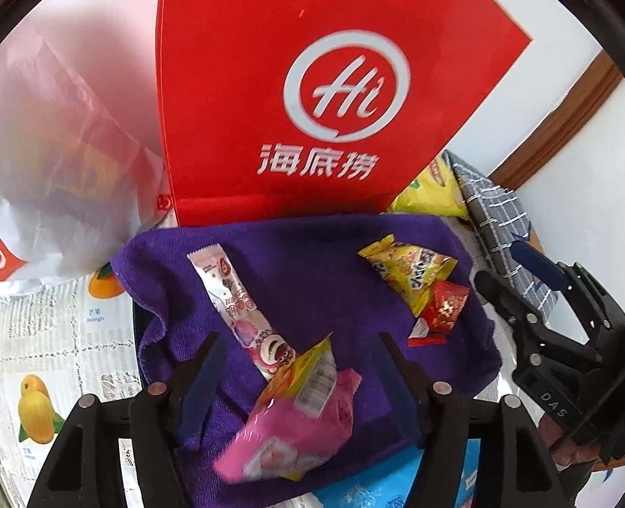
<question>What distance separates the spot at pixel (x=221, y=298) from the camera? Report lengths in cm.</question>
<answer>16.9</answer>
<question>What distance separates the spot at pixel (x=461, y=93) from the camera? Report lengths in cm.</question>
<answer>14.5</answer>
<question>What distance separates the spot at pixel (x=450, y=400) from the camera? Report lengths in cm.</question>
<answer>6.5</answer>
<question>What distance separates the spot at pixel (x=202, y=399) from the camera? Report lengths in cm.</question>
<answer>7.6</answer>
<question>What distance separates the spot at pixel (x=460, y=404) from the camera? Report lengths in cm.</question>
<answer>6.2</answer>
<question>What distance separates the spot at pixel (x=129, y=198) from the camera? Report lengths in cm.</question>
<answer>16.5</answer>
